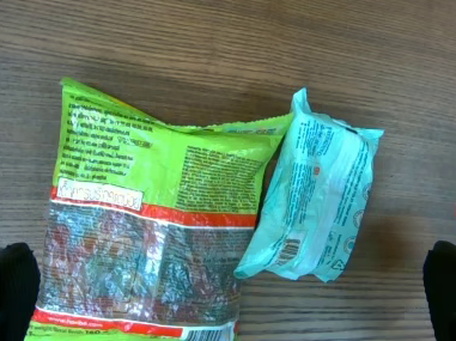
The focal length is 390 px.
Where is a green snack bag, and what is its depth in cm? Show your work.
Location: (156, 184)
Opposite edges: (51, 209), (248, 242)
Size in the image = √((248 - 51)² + (242 - 209)²) = 200 px
True size ≈ 12.1 cm
Depth = focal length · true size / size in the image = 390 · 12.1 / 200 = 23.6 cm
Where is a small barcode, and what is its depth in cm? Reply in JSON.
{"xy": [289, 251], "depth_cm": 24.6}
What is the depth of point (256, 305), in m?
0.28
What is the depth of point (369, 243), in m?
0.30
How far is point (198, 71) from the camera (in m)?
0.26
